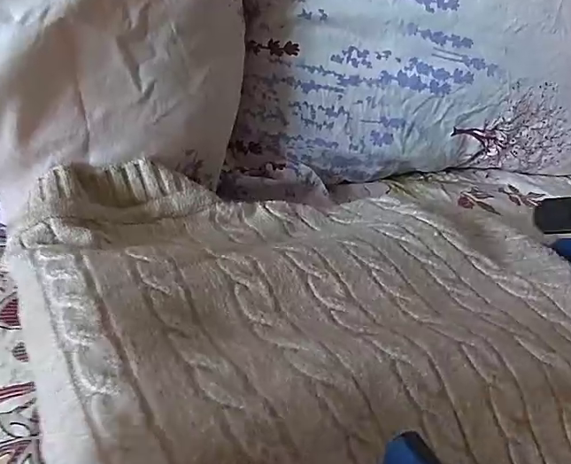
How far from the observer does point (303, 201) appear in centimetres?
33.5

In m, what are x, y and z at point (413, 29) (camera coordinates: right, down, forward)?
(0.084, -0.125, 0.317)

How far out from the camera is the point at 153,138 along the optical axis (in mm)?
259

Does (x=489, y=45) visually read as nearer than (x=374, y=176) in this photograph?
Yes

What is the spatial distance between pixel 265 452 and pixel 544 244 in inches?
7.79

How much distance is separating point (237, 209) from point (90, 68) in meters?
0.100

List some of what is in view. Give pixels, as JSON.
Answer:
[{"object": "cream cable-knit sweater", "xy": [307, 426]}]

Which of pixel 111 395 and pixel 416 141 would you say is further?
pixel 416 141

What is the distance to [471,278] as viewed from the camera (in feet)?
0.748

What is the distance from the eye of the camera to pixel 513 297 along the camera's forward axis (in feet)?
0.726

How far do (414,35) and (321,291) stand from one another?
20.2 centimetres

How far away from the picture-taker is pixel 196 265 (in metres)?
0.194

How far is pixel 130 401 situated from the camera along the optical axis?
133mm

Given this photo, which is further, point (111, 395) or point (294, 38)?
point (294, 38)

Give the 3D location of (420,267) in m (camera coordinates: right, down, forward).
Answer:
(0.058, 0.014, 0.227)

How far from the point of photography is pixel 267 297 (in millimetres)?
187

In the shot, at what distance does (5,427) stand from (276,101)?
0.239 meters

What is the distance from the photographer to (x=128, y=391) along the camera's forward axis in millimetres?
135
